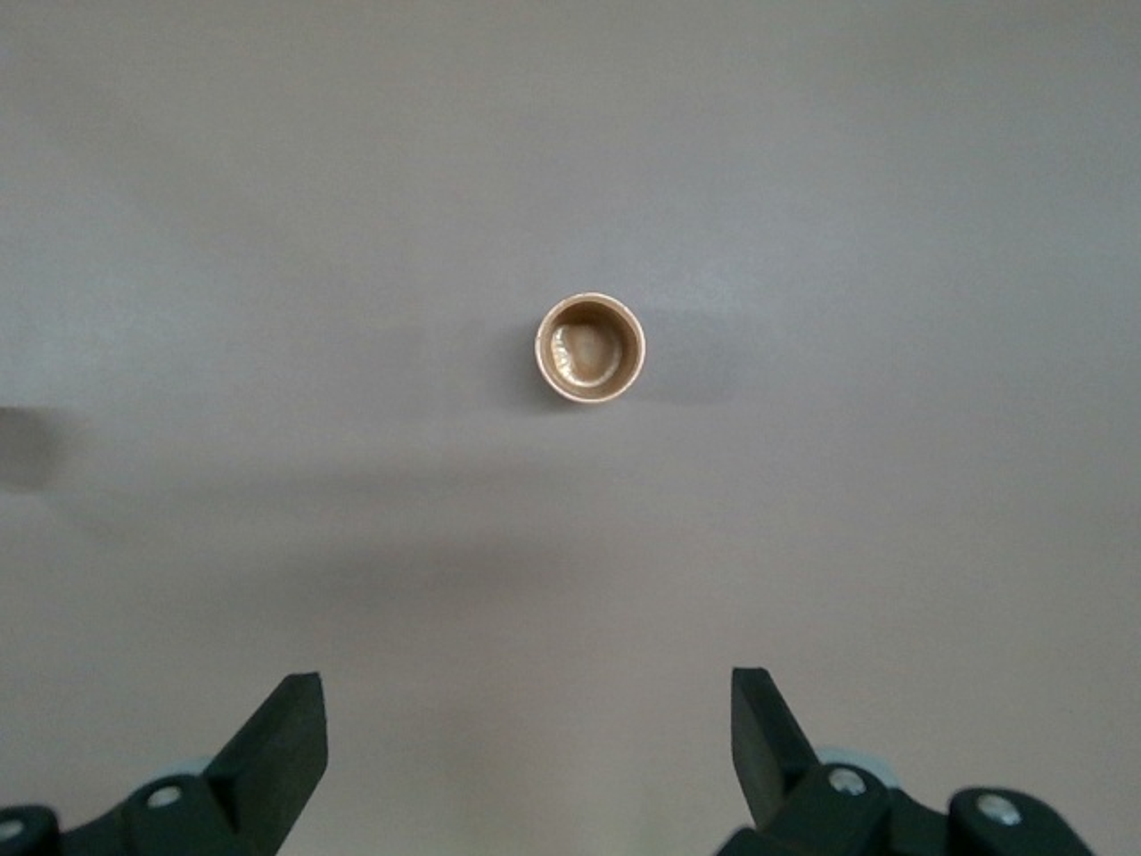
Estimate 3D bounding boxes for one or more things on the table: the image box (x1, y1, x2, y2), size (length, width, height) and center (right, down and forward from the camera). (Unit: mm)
1. small brown cup: [535, 292, 645, 403], [84, 83, 97], [16, -65, 586] mm

